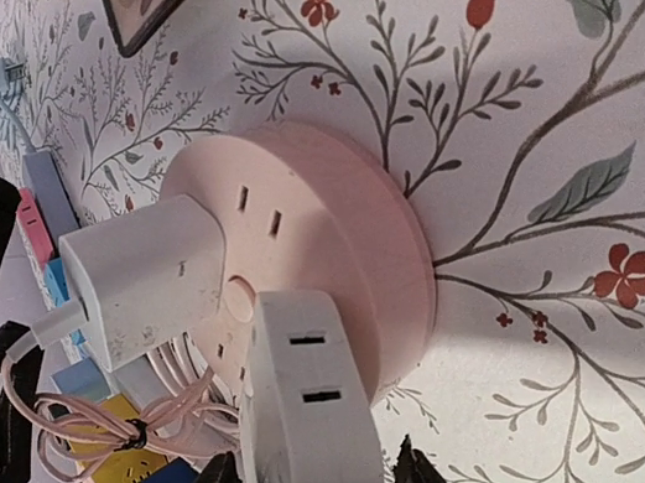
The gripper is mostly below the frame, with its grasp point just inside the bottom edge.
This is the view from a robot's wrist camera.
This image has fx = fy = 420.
Q: displacement to the larger white adapter @ (142, 269), fingertip origin, gripper axes
Roughly is fine. Say it as you would aloud.
A: left: forty-five millimetres, up: forty millimetres, forward: thirty millimetres
Q: sideways and vertical correction to aim the gripper at the white plug @ (311, 448)? Roughly is fine. Say it as you would aloud.
A: left: one millimetre, up: twenty-nine millimetres
Q: How far from the camera would you say the white plug @ (311, 448) is? Roughly is fine. Say it as you would aloud.
A: sixty-six millimetres
